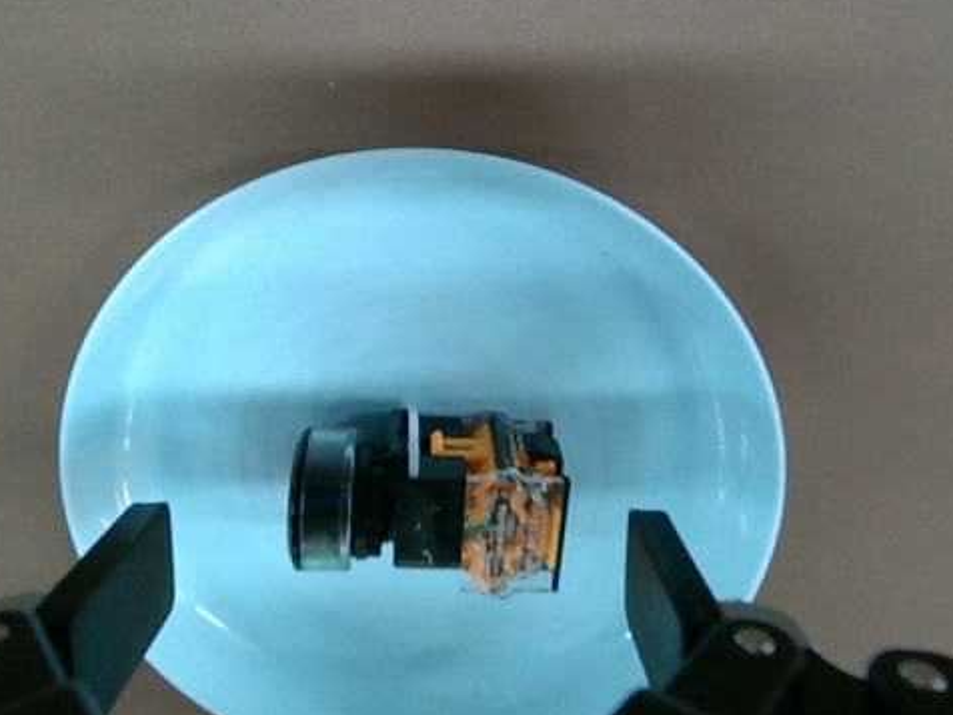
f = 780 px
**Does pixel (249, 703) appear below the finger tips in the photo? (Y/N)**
Y

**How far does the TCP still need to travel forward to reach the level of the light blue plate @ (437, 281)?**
4.1 centimetres

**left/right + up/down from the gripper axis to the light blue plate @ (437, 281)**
0.6 centimetres to the right / 4.6 centimetres up

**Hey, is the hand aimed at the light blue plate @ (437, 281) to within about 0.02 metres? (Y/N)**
N

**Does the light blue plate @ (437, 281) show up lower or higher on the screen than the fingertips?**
higher

